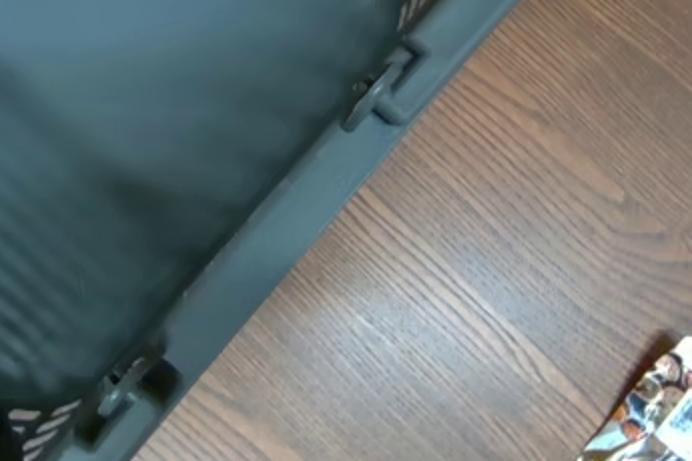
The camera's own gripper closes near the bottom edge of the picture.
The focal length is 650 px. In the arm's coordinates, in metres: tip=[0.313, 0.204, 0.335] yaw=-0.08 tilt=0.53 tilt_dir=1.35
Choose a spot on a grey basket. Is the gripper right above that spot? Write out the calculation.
Grey basket: pixel (7, 229)
Spot straight below the gripper: (293, 297)
Error right in the picture ~ -0.174 m
Error up in the picture ~ 0.042 m
Picture right, in the arm's axes = (cos(yaw), sin(yaw)) = (cos(-0.08), sin(-0.08)) = (0.997, -0.080)
Picture up, in the arm's axes = (-sin(yaw), cos(yaw)) = (0.080, 0.997)
Move = error right * picture right + error up * picture up = -0.174 * (0.997, -0.080) + 0.042 * (0.080, 0.997) = (-0.170, 0.056) m
Target = tip + move = (0.313, 0.204) + (-0.170, 0.056) = (0.143, 0.260) m
Length of the move = sqrt((-0.170)**2 + 0.056**2) = 0.179 m
Lined up (within 0.02 m)? 0.179 >= 0.02, so no
